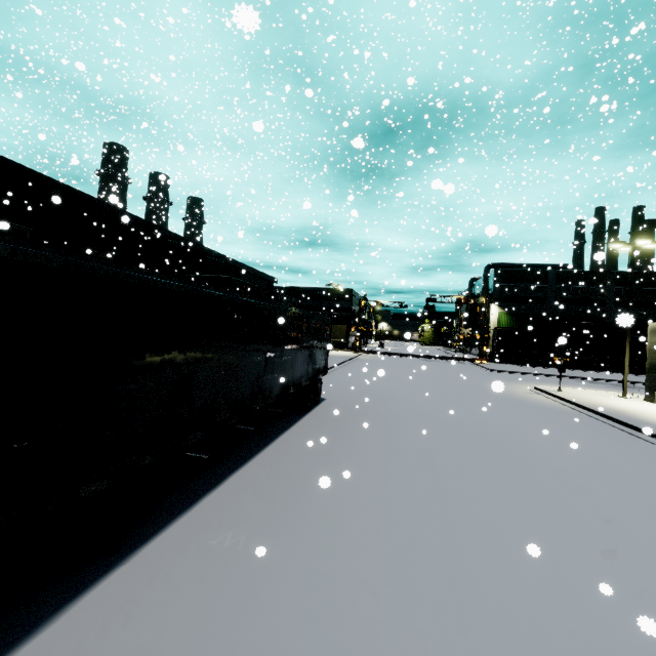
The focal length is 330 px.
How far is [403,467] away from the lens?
830 cm

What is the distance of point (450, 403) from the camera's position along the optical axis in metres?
17.0

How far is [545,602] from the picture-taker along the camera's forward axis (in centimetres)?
427

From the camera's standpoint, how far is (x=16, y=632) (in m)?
3.40

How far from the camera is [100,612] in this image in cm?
370

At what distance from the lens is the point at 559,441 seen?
37.8 feet

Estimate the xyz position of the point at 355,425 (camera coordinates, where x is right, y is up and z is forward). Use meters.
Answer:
(0.97, -3.51, 11.77)

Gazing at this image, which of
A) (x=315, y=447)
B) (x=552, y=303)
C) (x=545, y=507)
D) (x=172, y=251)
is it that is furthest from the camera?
(x=552, y=303)

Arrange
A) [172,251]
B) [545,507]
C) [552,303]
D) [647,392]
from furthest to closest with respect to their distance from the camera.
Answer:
1. [552,303]
2. [172,251]
3. [647,392]
4. [545,507]

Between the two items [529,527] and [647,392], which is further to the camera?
[647,392]

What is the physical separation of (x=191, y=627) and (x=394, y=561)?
279 centimetres

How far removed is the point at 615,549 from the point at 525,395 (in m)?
17.7

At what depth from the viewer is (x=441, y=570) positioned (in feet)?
15.5

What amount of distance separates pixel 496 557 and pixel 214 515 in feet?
15.3

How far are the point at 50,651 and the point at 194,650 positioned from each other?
4.54 ft

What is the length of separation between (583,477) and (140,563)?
10.0 meters

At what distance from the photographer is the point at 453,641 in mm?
3627

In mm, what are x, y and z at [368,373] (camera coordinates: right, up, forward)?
(3356, -3781, 27188)

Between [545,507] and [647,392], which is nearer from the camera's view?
[545,507]

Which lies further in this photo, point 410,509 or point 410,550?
point 410,509

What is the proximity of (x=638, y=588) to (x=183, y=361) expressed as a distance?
7.52 metres

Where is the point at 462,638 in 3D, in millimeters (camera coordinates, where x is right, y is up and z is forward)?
(1506, -3464, 3664)

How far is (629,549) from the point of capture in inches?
217
